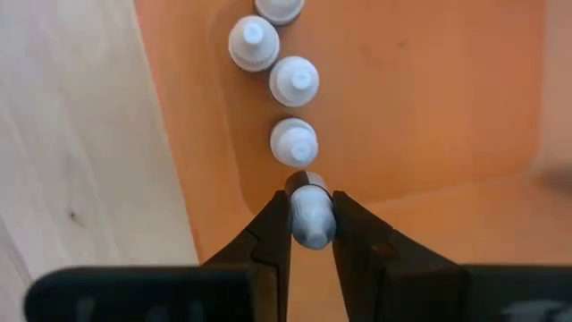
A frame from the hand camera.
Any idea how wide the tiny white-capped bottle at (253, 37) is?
Approx. 0.02 m.

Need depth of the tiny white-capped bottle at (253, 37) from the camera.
Approx. 0.11 m.

